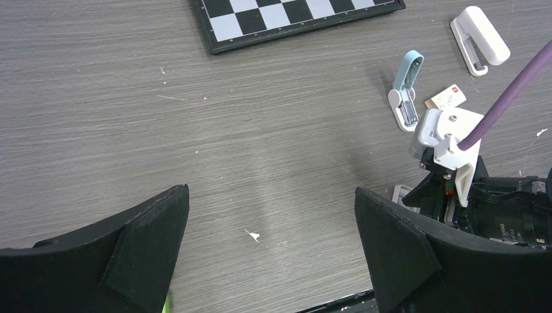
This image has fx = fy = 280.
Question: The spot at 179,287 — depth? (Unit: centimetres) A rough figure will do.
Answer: Roughly 32 cm.

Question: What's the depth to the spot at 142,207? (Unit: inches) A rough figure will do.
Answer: Roughly 4 in.

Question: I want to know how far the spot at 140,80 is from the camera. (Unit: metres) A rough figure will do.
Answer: Roughly 0.36 m.

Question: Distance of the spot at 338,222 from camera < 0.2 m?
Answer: No.

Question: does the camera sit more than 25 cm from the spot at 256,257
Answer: Yes.

